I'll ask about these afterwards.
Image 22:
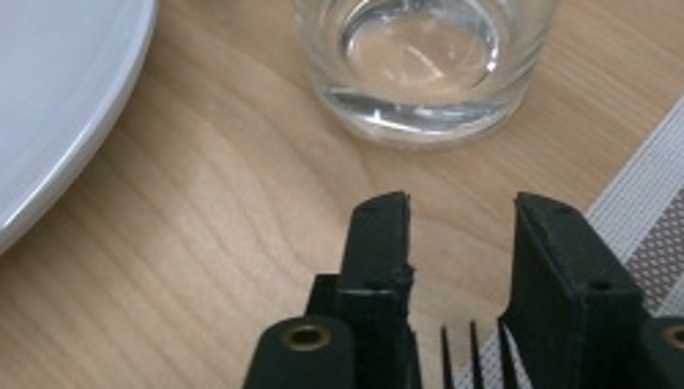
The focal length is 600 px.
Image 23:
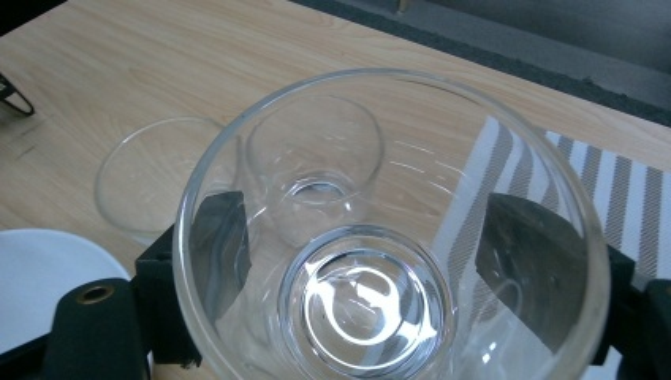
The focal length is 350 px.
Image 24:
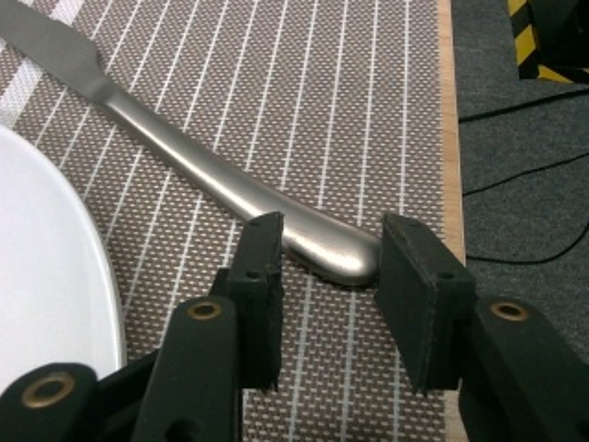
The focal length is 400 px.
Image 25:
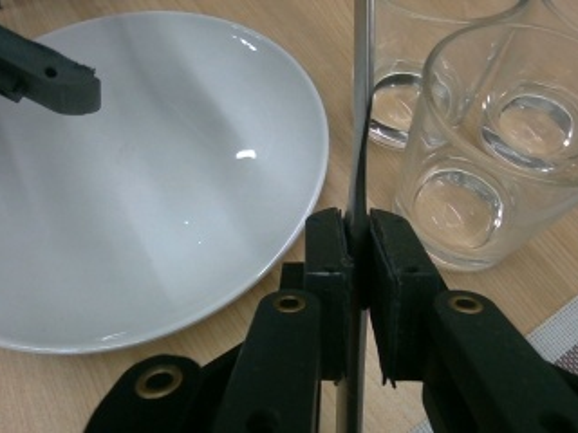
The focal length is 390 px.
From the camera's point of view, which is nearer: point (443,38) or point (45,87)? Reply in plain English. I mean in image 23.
It looks like point (45,87) is nearer.

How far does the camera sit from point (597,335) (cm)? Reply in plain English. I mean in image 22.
Looks like 7.0 cm.

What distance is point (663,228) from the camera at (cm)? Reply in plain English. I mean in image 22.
13.7 cm from the camera.

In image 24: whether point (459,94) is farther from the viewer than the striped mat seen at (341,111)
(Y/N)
Y

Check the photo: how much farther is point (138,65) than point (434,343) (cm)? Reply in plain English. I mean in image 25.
My estimate is 17.5 cm.

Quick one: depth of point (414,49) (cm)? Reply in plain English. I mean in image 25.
Somewhere near 22.4 cm.

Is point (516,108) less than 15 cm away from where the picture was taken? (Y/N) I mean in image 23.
N

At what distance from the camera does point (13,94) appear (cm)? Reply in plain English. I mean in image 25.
Point (13,94) sits about 12.3 cm away.

